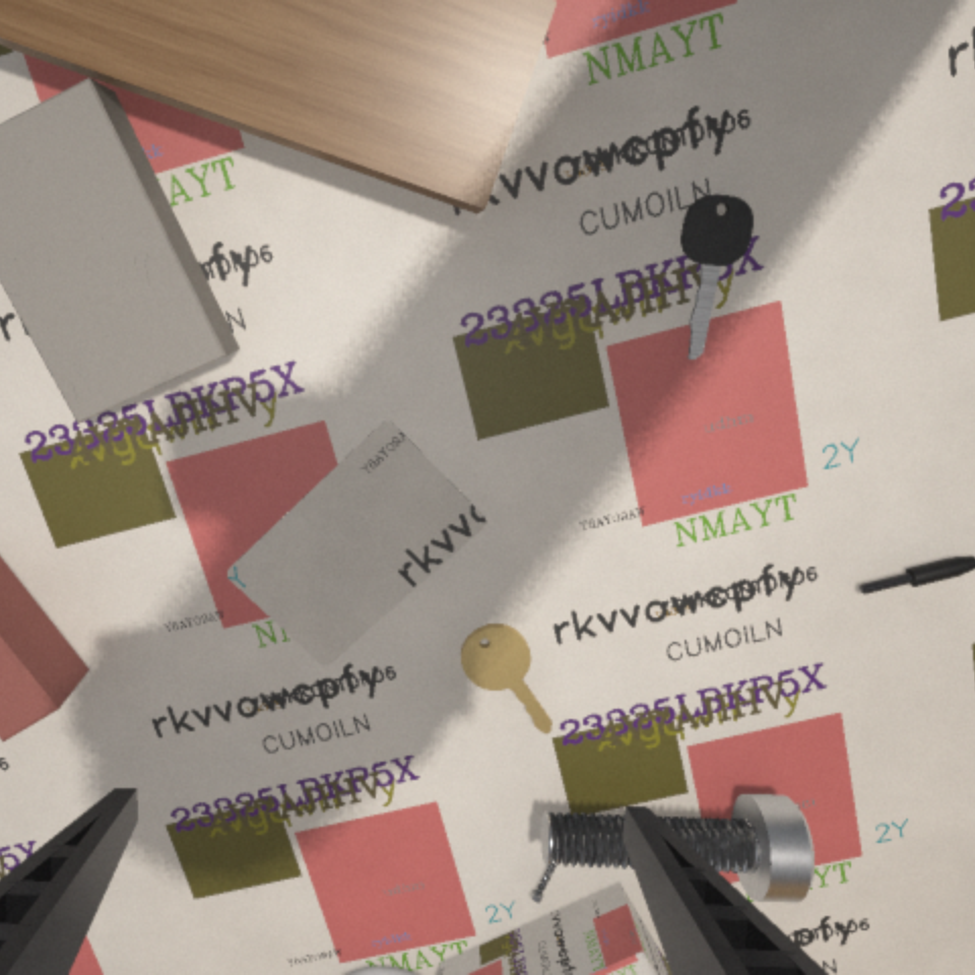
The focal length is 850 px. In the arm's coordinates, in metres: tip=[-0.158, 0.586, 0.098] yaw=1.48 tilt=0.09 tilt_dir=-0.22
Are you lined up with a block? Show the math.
Block: at (311, 74)
Going straight down, the gripper lands at: (398, 504)
Gap right in the image: about -0.030 m
Gap up in the image: about 0.137 m
Image right, in the arm's axes = (cos(yaw), sin(yaw)) = (cos(1.48), sin(1.48)) = (0.091, 0.996)
Image up, in the arm's axes = (-sin(yaw), cos(yaw)) = (-0.996, 0.091)
Move = gap right * image right + gap up * image up = -0.030 * (0.091, 0.996) + 0.137 * (-0.996, 0.091) = (-0.139, -0.017) m
Target = tip + move = (-0.158, 0.586) + (-0.139, -0.017) = (-0.297, 0.569) m
Distance to move = sqrt((-0.139)^2 + (-0.017)^2) = 0.140 m
Lined up (within 0.02 m)? 0.140 >= 0.02, so no
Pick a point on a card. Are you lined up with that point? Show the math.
Card: at (356, 545)
Going straight down, the gripper lands at: (398, 504)
Gap right in the image: about -0.015 m
Gap up in the image: about -0.016 m
Image right, in the arm's axes = (cos(yaw), sin(yaw)) = (cos(1.48), sin(1.48)) = (0.091, 0.996)
Image up, in the arm's axes = (-sin(yaw), cos(yaw)) = (-0.996, 0.091)
Move = gap right * image right + gap up * image up = -0.015 * (0.091, 0.996) + (-0.016) * (-0.996, 0.091) = (0.015, -0.016) m
Target = tip + move = (-0.158, 0.586) + (0.015, -0.016) = (-0.143, 0.570) m
Distance to move = sqrt(0.015^2 + (-0.016)^2) = 0.022 m
Lined up (within 0.02 m)? 0.022 >= 0.02, so no
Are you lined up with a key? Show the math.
Key: at (502, 667)
Going straight down, the gripper lands at: (398, 504)
Gap right in the image: about 0.043 m
Gap up in the image: about -0.062 m
Image right, in the arm's axes = (cos(yaw), sin(yaw)) = (cos(1.48), sin(1.48)) = (0.091, 0.996)
Image up, in the arm's axes = (-sin(yaw), cos(yaw)) = (-0.996, 0.091)
Move = gap right * image right + gap up * image up = 0.043 * (0.091, 0.996) + (-0.062) * (-0.996, 0.091) = (0.066, 0.037) m
Target = tip + move = (-0.158, 0.586) + (0.066, 0.037) = (-0.092, 0.623) m
Distance to move = sqrt(0.066^2 + 0.037^2) = 0.076 m
Lined up (within 0.02 m)? 0.076 >= 0.02, so no
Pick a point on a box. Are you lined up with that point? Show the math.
Box: at (88, 248)
Going straight down, the gripper lands at: (398, 504)
Gap right in the image: about -0.100 m
Gap up in the image: about 0.086 m
Image right, in the arm's axes = (cos(yaw), sin(yaw)) = (cos(1.48), sin(1.48)) = (0.091, 0.996)
Image up, in the arm's axes = (-sin(yaw), cos(yaw)) = (-0.996, 0.091)
Move = gap right * image right + gap up * image up = -0.100 * (0.091, 0.996) + 0.086 * (-0.996, 0.091) = (-0.095, -0.092) m
Target = tip + move = (-0.158, 0.586) + (-0.095, -0.092) = (-0.253, 0.494) m
Distance to move = sqrt((-0.095)^2 + (-0.092)^2) = 0.132 m
Lined up (within 0.02 m)? 0.132 >= 0.02, so no
